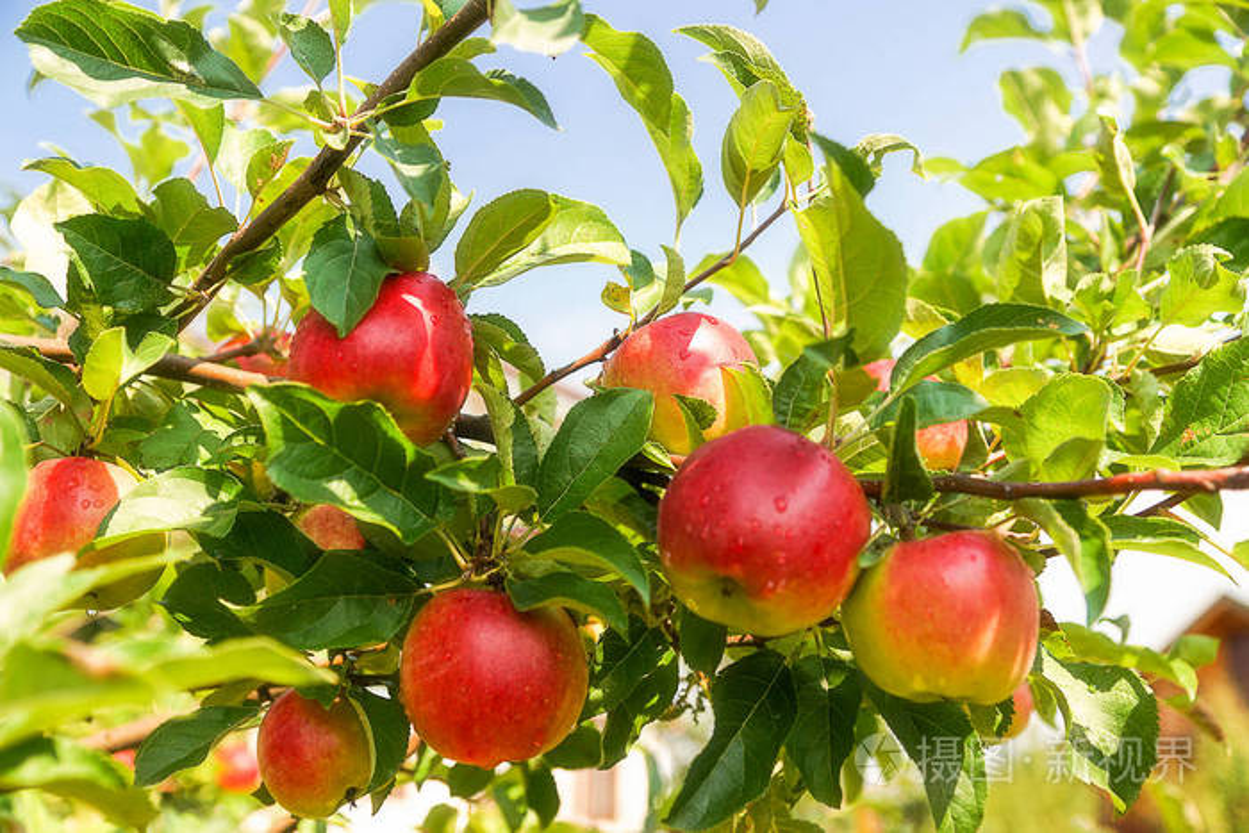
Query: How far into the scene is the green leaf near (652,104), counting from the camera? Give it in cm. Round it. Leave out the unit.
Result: 59
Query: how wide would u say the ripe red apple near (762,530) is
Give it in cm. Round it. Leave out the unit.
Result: 7
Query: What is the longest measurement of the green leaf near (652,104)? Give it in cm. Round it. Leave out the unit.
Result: 8
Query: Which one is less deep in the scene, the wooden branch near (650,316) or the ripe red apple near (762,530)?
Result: ripe red apple
